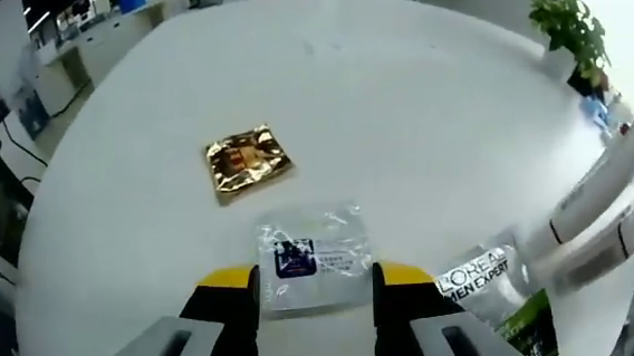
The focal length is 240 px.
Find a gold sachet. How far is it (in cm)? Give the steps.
Position in the image: (248, 161)
Endpoints: (211, 175), (278, 143)
Apparent size = sqrt((278 - 211)^2 + (175 - 143)^2) = 74 px
Actual size: about 6.3 cm
Distance from the camera = focal length * actual size / apparent size = 240 * 6.3 / 74 = 20.4 cm
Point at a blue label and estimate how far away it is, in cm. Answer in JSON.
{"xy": [307, 253], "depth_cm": 14.0}
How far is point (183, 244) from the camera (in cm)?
14.2
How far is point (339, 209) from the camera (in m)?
0.16
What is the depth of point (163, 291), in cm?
11.9
